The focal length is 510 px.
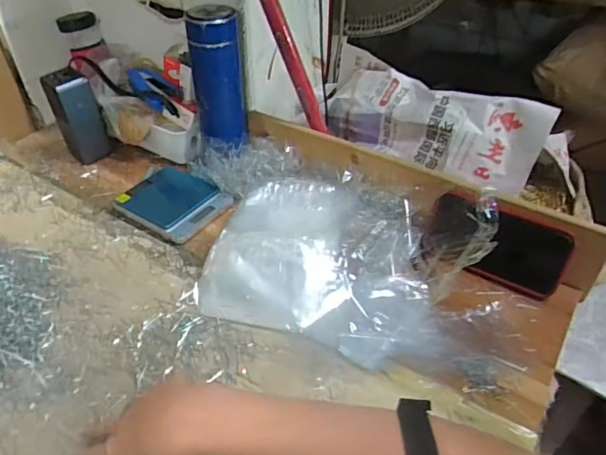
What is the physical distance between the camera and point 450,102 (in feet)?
2.052

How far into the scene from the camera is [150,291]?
57.0cm

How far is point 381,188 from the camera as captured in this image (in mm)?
624

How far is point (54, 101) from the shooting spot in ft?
2.215

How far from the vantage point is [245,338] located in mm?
521

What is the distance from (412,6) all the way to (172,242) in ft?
2.433

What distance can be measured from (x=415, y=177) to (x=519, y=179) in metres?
0.124

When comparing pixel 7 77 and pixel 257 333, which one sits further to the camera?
pixel 7 77

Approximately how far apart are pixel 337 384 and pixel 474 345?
0.475 ft

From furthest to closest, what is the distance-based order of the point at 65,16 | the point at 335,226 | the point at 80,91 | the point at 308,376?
the point at 65,16, the point at 80,91, the point at 335,226, the point at 308,376

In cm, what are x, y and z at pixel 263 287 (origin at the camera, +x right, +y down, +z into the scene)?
(-4.3, 6.4, 53.9)

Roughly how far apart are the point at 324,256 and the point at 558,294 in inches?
9.76

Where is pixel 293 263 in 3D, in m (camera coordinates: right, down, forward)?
(-0.010, 0.038, 0.546)

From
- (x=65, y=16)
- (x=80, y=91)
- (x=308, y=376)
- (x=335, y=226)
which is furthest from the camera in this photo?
(x=65, y=16)

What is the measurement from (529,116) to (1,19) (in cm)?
70.9

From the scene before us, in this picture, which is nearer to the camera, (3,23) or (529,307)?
(529,307)

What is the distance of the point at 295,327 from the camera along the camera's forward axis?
524 millimetres

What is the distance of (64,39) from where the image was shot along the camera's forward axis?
0.774m

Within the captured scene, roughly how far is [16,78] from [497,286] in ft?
2.376

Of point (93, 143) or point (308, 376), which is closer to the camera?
point (308, 376)

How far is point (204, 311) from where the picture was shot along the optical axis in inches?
21.41

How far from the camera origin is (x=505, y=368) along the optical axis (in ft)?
1.597

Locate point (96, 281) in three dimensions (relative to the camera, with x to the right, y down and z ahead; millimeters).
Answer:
(-236, 62, 580)
